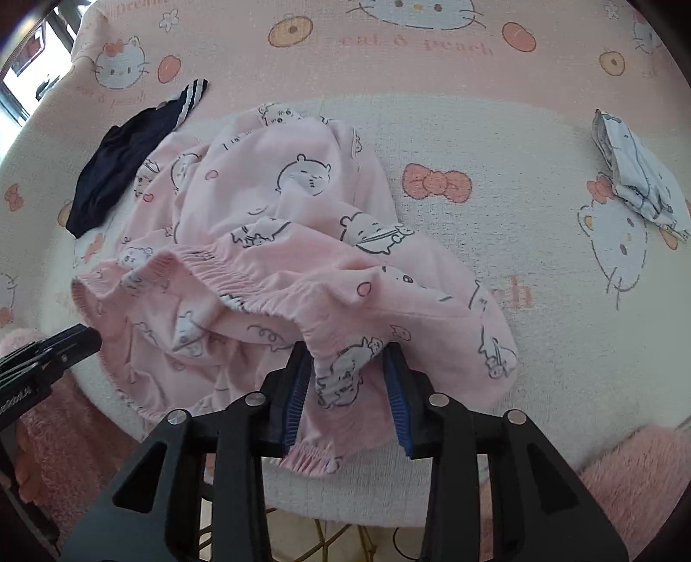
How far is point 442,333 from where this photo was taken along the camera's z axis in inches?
3.65

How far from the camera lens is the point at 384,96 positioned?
0.20 m

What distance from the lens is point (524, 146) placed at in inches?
6.27

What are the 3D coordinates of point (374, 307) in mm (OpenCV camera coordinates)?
(11, 7, 93)

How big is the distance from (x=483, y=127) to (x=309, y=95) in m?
0.17

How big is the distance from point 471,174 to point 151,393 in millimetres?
258

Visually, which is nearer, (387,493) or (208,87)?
(387,493)

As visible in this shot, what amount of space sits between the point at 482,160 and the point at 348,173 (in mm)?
107

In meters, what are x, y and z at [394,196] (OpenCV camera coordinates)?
(0.032, -0.058, 0.162)

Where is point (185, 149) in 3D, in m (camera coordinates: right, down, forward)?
(-0.132, -0.115, 0.172)

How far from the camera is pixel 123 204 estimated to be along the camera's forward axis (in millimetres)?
219

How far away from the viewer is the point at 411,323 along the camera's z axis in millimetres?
94

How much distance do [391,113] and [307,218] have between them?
145mm

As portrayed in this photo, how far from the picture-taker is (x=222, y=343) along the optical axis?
0.393ft

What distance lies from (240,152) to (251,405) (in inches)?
5.44

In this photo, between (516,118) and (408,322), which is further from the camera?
(516,118)

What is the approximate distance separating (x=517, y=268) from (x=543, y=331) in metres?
0.04

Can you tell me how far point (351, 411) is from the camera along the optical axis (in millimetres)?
104

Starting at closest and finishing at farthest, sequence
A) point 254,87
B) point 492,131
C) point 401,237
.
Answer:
point 401,237, point 492,131, point 254,87

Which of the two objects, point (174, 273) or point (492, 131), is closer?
point (174, 273)

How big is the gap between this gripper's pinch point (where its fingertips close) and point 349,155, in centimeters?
11.3

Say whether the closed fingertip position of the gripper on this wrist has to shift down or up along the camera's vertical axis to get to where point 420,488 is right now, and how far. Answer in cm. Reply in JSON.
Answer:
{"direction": "down", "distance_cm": 7.1}

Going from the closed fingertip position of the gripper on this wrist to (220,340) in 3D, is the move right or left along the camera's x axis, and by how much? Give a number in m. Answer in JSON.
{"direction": "left", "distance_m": 0.062}

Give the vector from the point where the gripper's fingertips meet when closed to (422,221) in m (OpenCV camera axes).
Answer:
(0.046, -0.076, 0.024)

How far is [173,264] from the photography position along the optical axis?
0.11 m

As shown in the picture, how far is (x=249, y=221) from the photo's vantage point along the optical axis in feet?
0.39

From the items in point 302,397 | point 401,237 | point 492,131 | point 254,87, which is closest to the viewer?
point 302,397
